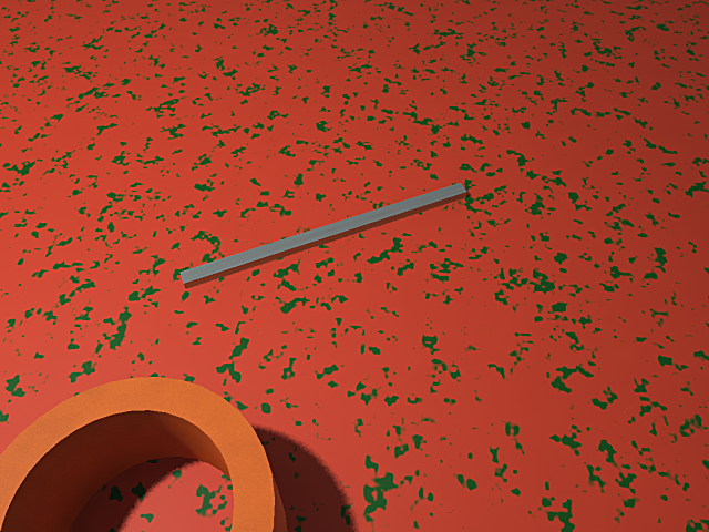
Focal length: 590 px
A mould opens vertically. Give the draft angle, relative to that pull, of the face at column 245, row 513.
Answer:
90 deg
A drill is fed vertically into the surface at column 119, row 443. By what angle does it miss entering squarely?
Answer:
90 deg
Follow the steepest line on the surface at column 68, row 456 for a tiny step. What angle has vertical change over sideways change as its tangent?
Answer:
90 deg
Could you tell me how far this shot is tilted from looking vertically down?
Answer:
38 deg
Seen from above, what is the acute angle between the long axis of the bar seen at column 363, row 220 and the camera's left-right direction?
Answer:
23 deg
